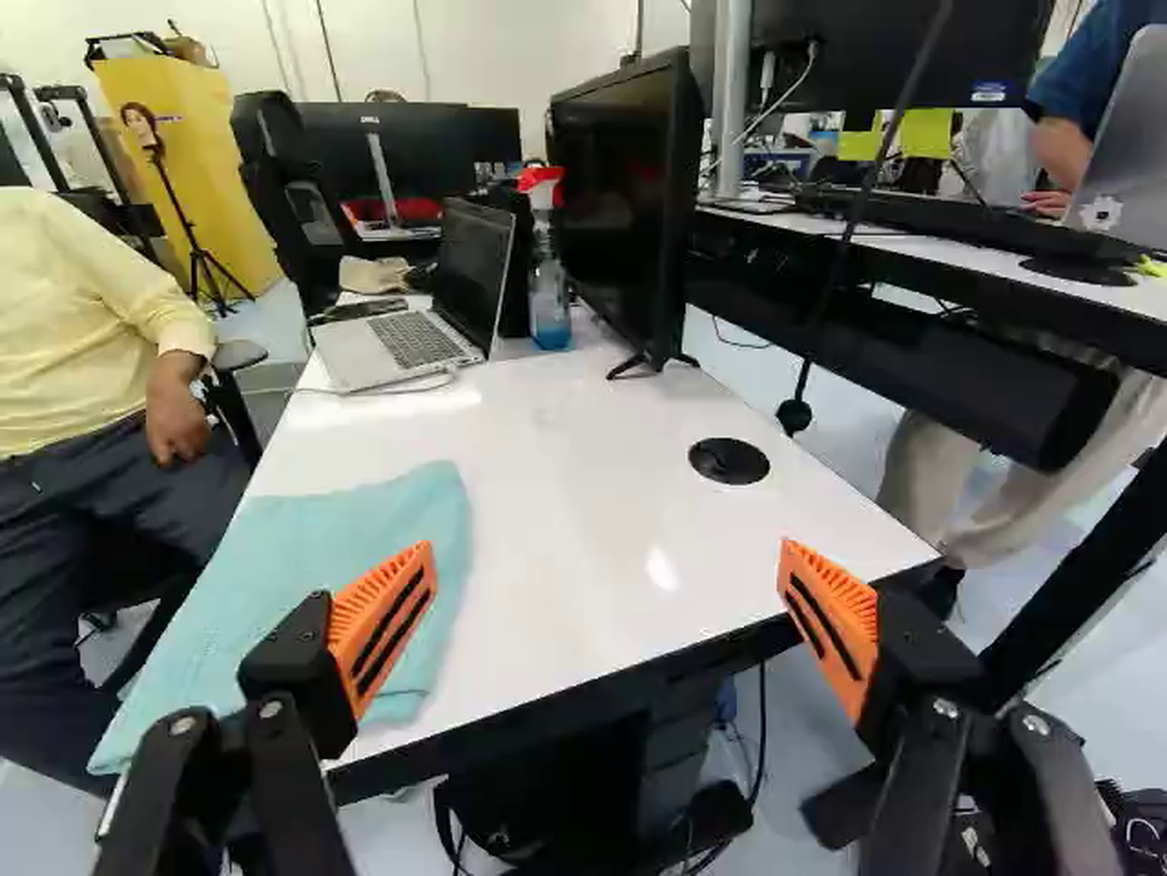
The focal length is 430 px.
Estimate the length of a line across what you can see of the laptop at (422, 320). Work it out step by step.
True size ≈ 33.3 cm
Edges: (349, 391), (513, 235)
Size in pixels = √((513 - 349)² + (391 - 235)²) = 226 px
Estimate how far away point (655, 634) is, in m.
0.314
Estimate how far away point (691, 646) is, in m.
0.310
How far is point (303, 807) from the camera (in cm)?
8.4
